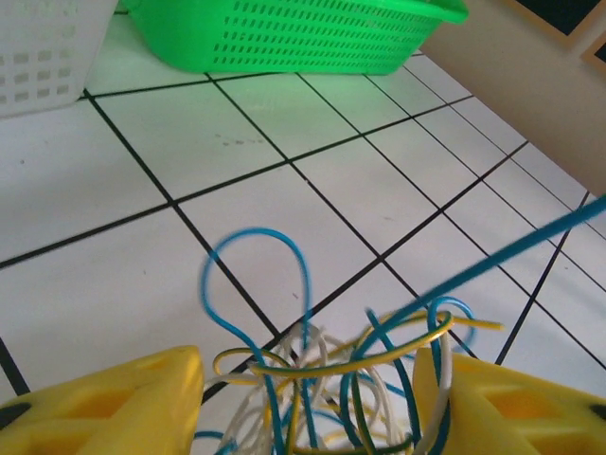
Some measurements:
would the white basket at (51, 38) travel farther from the camera or closer to it on its way to the green basket at (369, 37)? Answer in JSON.
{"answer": "farther"}
So in this shot, is the green basket at (369, 37) right or left of the white basket at (51, 38)? Answer in JSON.
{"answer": "right"}
